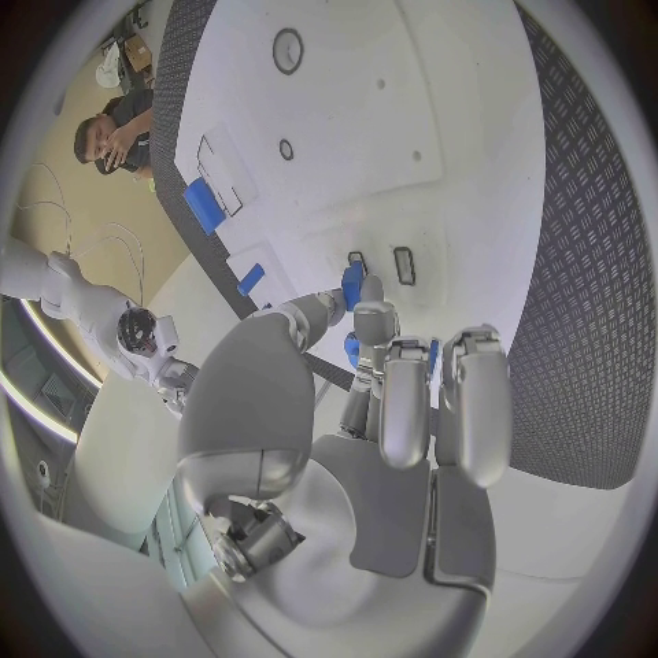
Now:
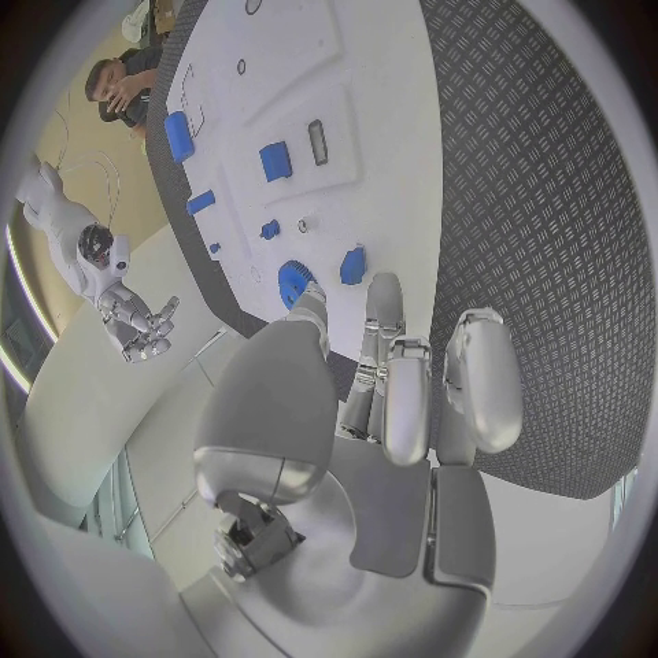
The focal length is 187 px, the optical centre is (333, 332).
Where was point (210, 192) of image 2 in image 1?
[257, 266]
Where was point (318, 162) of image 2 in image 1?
[403, 281]
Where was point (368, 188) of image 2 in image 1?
[453, 309]
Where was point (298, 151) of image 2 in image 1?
[378, 265]
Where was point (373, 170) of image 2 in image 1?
[461, 298]
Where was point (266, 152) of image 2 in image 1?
[346, 274]
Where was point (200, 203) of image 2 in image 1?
[250, 281]
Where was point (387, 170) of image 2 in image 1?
[474, 302]
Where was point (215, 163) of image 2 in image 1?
[257, 236]
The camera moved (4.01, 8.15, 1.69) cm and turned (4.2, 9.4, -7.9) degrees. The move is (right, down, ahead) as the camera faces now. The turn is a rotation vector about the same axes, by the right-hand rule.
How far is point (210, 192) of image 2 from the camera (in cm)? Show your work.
Match in image 1: (257, 266)
Lens distortion: too large to triangulate
Estimated depth ≈ 18.7 cm
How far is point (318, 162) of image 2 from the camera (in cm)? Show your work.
Match in image 1: (403, 281)
Lens distortion: too large to triangulate
Estimated depth ≈ 10.8 cm
